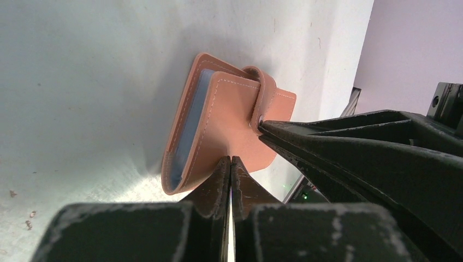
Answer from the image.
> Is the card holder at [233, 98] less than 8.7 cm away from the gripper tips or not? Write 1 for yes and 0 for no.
1
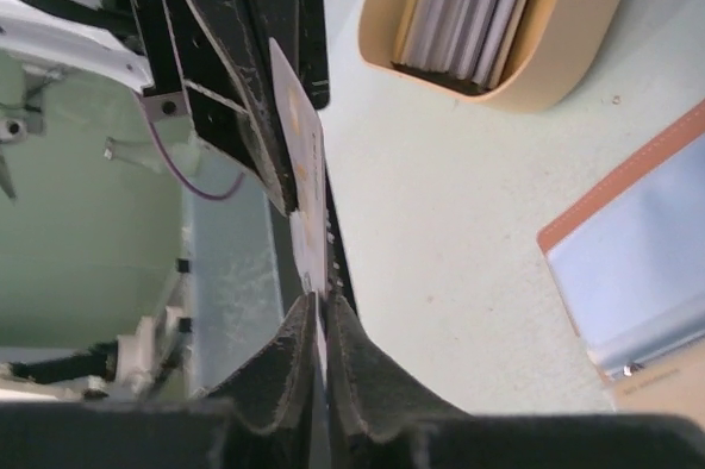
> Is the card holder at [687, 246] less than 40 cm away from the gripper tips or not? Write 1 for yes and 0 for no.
1
